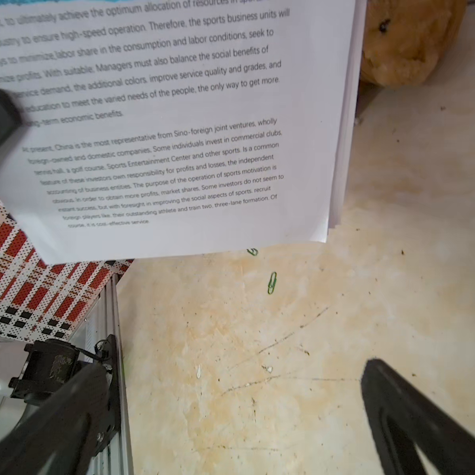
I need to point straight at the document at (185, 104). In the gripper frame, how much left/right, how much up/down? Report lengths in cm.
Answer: left: 2.5 centimeters, up: 8.2 centimeters
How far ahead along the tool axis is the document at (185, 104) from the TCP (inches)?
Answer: ~3.5 inches
